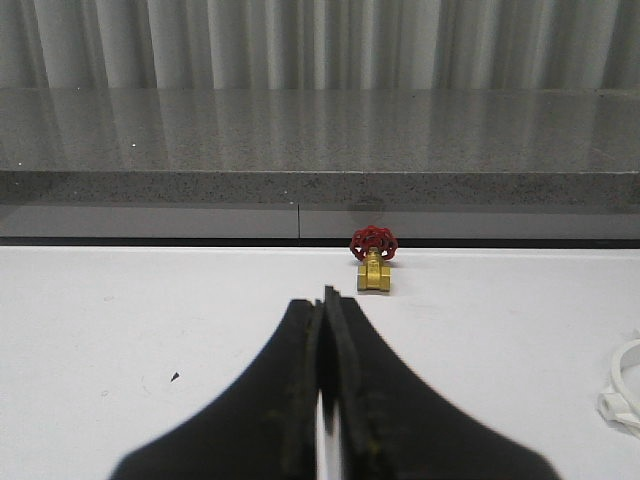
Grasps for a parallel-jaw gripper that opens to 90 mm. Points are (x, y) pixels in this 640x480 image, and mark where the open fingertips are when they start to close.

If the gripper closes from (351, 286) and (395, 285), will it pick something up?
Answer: Yes

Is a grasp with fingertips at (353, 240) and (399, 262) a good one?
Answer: No

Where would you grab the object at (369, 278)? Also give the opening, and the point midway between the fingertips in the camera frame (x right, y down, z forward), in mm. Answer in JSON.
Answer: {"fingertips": [[345, 250], [402, 252]], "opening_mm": 62, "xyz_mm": [58, 37, 535]}

